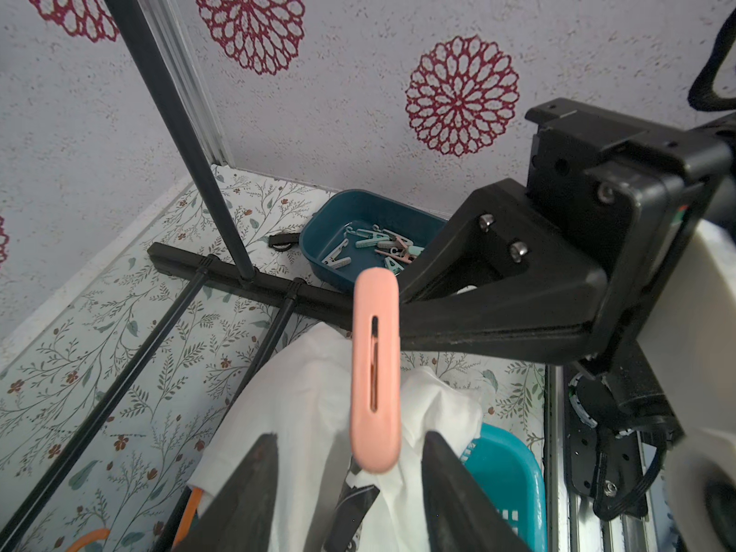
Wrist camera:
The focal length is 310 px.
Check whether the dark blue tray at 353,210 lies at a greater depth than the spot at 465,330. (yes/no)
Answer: Yes.
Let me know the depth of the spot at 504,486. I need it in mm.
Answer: 275 mm.
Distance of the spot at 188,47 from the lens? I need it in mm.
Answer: 560 mm.
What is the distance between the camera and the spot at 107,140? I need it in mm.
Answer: 504 mm.
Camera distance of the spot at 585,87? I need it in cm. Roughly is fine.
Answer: 42 cm.
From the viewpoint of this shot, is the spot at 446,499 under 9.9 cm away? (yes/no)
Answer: Yes.
